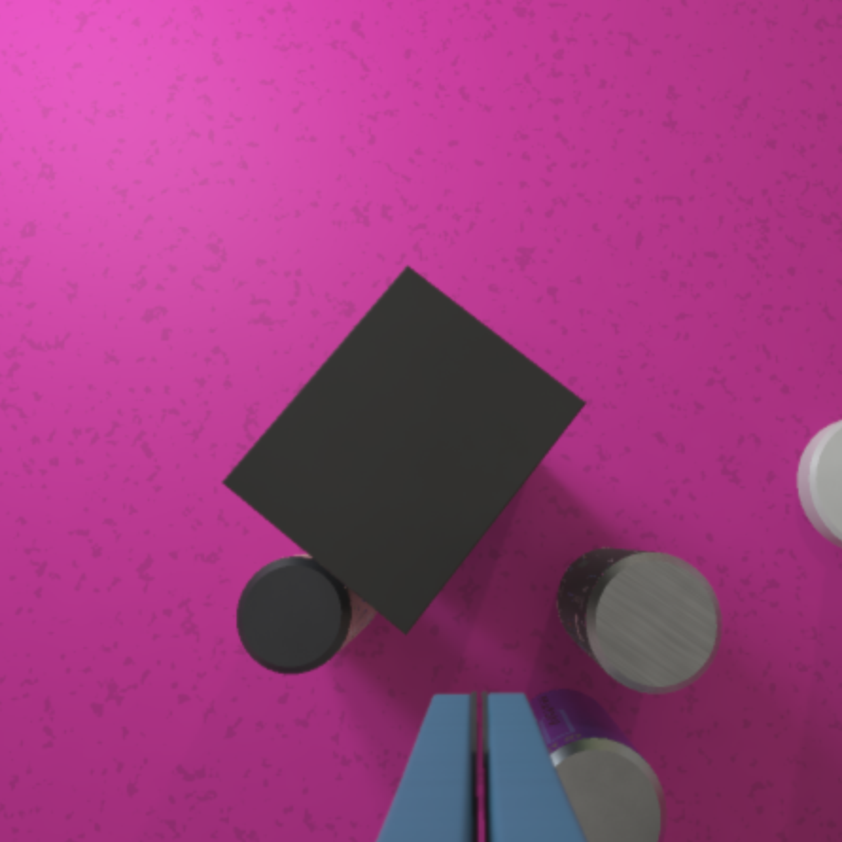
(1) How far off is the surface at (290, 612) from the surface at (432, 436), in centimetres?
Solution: about 12.3 centimeters
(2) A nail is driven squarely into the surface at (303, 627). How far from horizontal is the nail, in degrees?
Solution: about 90°
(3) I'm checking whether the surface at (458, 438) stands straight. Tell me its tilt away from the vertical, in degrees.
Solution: about 90°
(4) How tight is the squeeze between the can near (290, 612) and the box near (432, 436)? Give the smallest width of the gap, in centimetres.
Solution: about 1.0 centimeters
